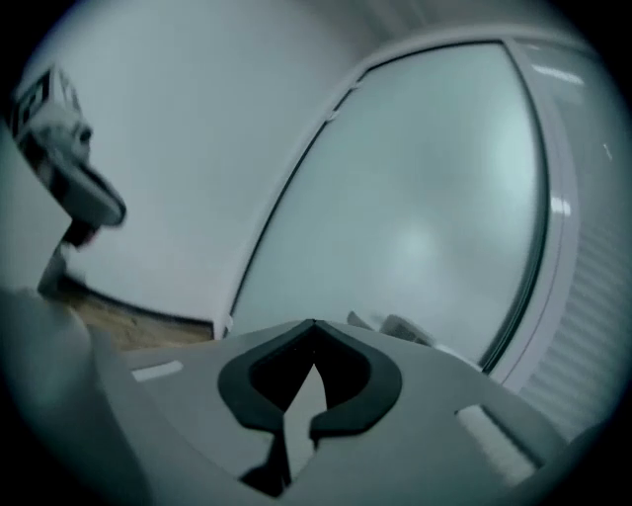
Compute the depth of the surface at (257, 186) in camera coordinates.
1: 156.2 cm 2: 75.2 cm 3: 36.2 cm 4: 324.7 cm
2

Estimate the distance between the camera and the surface at (241, 195).
1: 41.2 cm 2: 236.0 cm 3: 131.9 cm 4: 73.7 cm
4

If you stretched a string from the surface at (191, 291) straight to the surface at (262, 157), how long would it be?
1: 94.2 cm 2: 26.8 cm 3: 61.9 cm 4: 40.7 cm
1

Estimate how far from the lens the surface at (191, 291) is.
1: 79.0 cm 2: 40.5 cm 3: 154.0 cm
1

Kindly provide the distance between the surface at (240, 217) and the surface at (241, 195).
1: 12.7 cm 2: 5.8 cm
1

Compute the depth of the surface at (240, 217) in camera coordinates.
1: 140.1 cm 2: 77.7 cm
2

